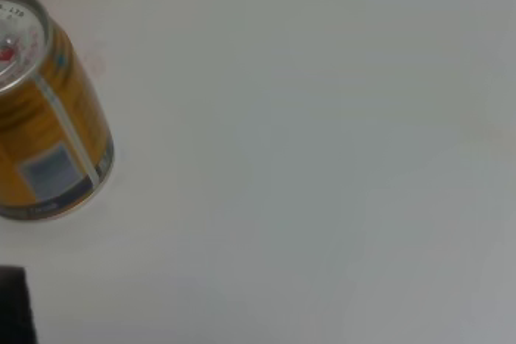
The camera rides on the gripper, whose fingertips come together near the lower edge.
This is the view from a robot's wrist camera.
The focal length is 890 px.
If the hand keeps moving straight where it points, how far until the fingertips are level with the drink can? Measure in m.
0.212
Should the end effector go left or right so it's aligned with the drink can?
left
